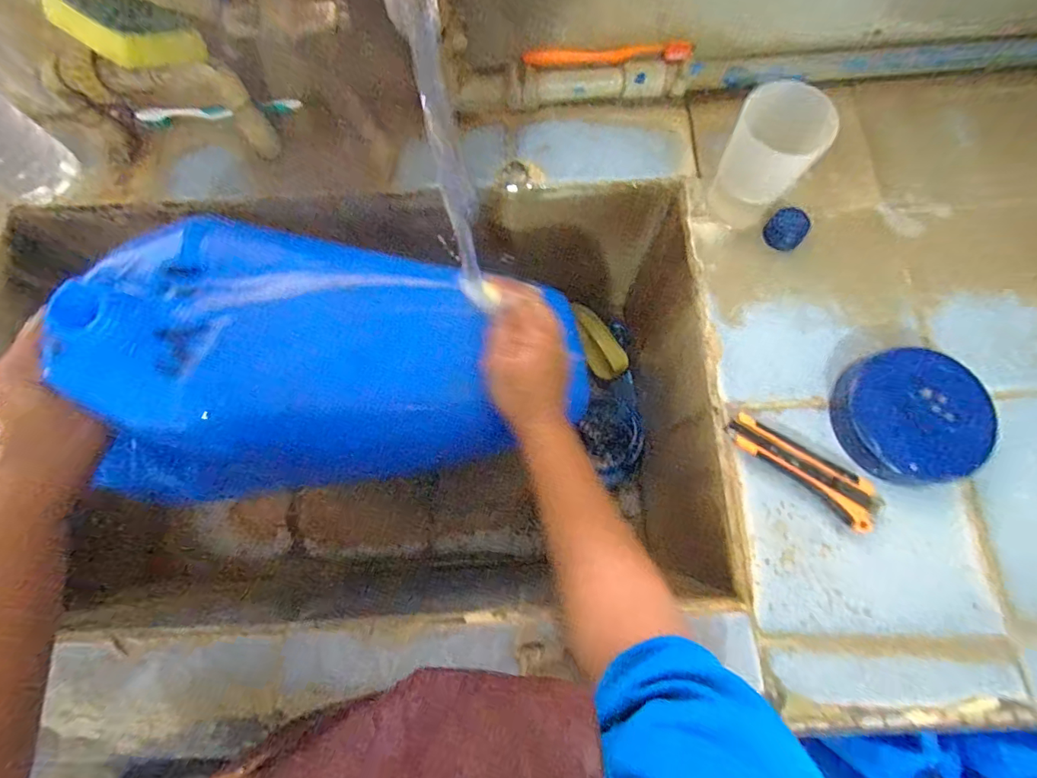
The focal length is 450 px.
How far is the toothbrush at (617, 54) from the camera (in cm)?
46.7
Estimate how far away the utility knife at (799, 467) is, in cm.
38.3
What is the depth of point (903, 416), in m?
0.37
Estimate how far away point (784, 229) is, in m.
0.43
